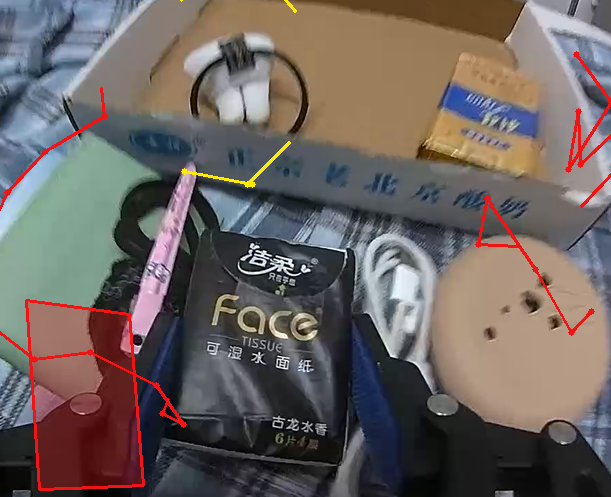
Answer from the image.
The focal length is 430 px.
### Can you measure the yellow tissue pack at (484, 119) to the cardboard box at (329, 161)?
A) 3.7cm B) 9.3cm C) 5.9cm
B

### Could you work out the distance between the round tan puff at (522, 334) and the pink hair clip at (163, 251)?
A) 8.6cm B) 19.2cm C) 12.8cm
C

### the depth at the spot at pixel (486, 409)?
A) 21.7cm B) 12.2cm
B

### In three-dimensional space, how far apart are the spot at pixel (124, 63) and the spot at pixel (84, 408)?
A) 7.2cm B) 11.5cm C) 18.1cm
C

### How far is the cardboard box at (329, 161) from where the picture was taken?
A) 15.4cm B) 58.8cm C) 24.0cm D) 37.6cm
A

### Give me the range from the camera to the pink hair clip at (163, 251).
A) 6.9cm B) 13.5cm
B

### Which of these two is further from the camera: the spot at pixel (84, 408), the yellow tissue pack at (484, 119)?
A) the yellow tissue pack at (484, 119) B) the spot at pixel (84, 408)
A

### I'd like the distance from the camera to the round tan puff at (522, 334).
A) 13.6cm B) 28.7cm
A

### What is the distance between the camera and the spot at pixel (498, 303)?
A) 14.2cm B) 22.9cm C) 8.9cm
A

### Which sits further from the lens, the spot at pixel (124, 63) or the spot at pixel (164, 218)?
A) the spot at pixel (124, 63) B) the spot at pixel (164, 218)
A

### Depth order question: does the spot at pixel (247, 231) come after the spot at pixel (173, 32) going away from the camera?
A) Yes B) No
B

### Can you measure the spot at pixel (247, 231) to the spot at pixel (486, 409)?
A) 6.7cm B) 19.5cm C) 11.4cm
C

